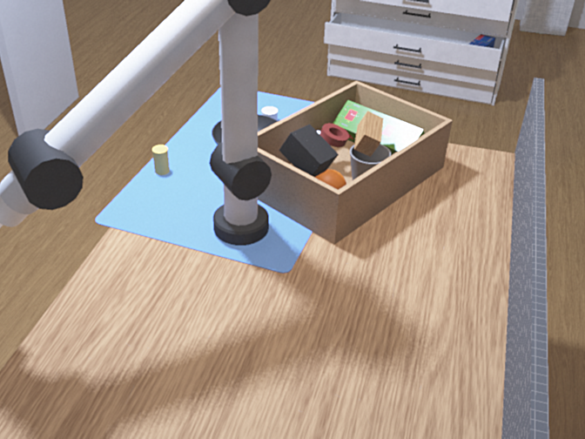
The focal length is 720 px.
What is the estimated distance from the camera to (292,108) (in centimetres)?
180.9

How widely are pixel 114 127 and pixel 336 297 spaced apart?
1.627 feet

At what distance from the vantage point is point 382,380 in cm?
112.9

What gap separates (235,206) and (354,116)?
1.383 ft

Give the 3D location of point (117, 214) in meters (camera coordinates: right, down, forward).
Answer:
(-0.355, -0.010, 1.441)

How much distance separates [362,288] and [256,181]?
0.895 ft

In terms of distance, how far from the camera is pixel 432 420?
107.3 cm

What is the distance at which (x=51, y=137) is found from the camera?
99.9cm

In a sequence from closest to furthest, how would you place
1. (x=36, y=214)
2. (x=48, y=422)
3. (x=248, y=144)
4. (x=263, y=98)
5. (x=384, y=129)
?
(x=48, y=422)
(x=248, y=144)
(x=384, y=129)
(x=263, y=98)
(x=36, y=214)

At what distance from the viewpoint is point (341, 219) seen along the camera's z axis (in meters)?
1.364

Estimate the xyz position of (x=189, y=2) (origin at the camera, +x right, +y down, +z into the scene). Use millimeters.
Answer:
(-155, -326, 1068)

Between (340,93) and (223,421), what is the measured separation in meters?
0.847

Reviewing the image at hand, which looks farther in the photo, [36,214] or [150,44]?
[36,214]

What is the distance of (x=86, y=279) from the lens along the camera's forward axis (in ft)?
4.230

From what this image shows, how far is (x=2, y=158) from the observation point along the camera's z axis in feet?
9.000

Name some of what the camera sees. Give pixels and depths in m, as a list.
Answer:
- cylinder [161,159]: 1.533 m
- block [369,133]: 1.460 m
- box [308,151]: 1.373 m

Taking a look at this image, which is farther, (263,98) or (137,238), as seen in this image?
(263,98)

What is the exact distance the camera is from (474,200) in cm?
151.9
